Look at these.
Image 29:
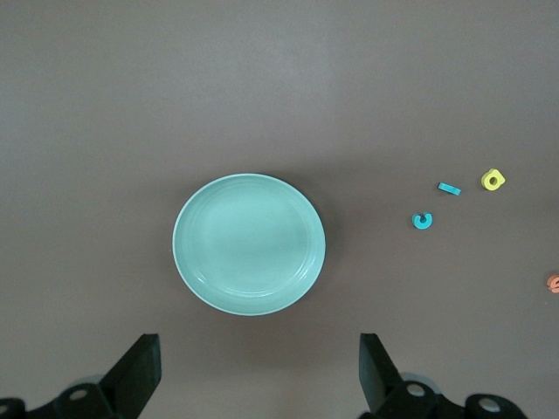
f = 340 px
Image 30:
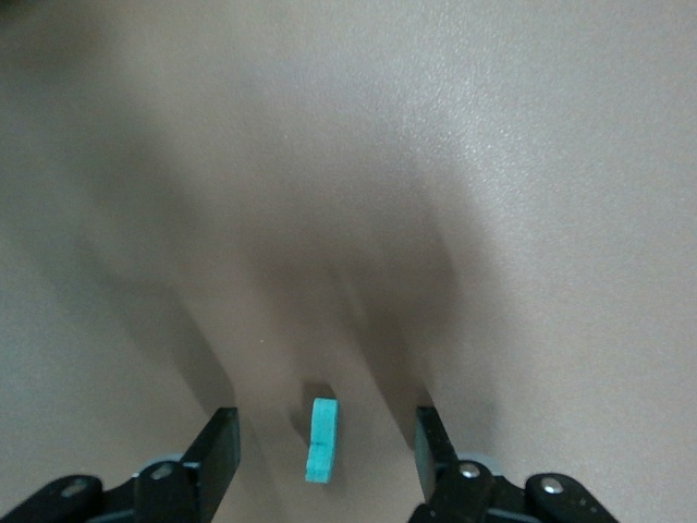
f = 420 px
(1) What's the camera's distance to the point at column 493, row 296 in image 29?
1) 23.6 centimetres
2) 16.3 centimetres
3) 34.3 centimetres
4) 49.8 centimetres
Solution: 4)
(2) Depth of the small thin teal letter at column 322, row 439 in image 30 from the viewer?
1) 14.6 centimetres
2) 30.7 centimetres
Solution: 1)
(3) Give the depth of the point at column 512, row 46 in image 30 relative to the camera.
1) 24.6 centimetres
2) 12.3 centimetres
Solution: 2)
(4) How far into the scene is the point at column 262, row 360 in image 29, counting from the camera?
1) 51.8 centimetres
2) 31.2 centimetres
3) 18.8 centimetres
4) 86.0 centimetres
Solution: 1)
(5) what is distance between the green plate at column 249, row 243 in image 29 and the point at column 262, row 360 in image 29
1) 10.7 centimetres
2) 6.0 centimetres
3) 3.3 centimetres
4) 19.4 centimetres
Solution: 4)
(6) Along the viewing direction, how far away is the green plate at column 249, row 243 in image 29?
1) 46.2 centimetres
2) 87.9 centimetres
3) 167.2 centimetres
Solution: 1)
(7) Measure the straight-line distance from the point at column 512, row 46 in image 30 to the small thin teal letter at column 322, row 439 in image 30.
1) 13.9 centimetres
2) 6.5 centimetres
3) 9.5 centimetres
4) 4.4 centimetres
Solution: 1)
